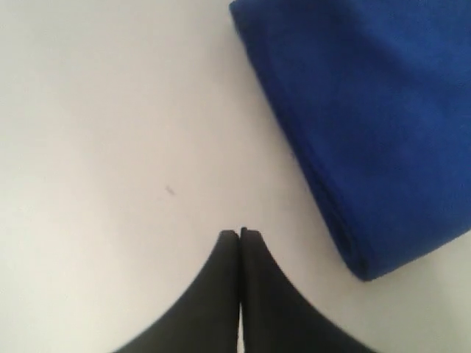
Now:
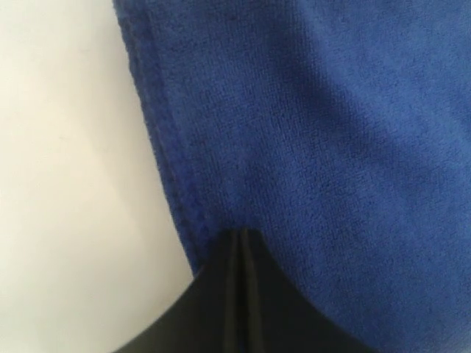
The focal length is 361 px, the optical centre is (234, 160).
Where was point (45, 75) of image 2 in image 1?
[194, 51]
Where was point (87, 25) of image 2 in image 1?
[213, 15]
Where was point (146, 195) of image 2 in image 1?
[261, 120]
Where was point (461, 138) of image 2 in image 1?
out of view
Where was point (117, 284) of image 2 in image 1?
[251, 175]
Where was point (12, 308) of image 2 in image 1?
[196, 190]
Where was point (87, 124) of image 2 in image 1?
[221, 79]
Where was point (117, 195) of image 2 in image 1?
[244, 121]
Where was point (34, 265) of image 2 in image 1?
[204, 165]
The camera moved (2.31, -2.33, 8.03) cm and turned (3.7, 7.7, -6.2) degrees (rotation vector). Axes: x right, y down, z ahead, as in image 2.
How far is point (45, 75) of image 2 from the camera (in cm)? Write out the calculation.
Match in image 1: (194, 51)
Lens distortion: small
Corrected for the turn = (194, 51) rotated by (-3.7, -7.7, 6.2) degrees = (156, 68)
Parallax in x = 156 - 45 = 111 px
Pixels from centre = 156 - 234 = -78 px
Depth = (focal length × move right - pixels from centre × move ahead) / parallax = (361 × 2.31 - (-78) × 8.03) / 111 = (833.91 - (-626.34)) / 111 = 1460.25 / 111 = 13.2 cm
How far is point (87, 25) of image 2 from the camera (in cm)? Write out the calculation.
Match in image 1: (213, 15)
Lens distortion: small
Corrected for the turn = (213, 15) rotated by (-3.7, -7.7, 6.2) degrees = (179, 36)
Parallax in x = 179 - 87 = 92 px
Pixels from centre = 179 - 234 = -55 px
Depth = (focal length × move right - pixels from centre × move ahead) / parallax = (361 × 2.31 - (-55) × 8.03) / 92 = (833.91 - (-441.65)) / 92 = 1275.56 / 92 = 13.9 cm
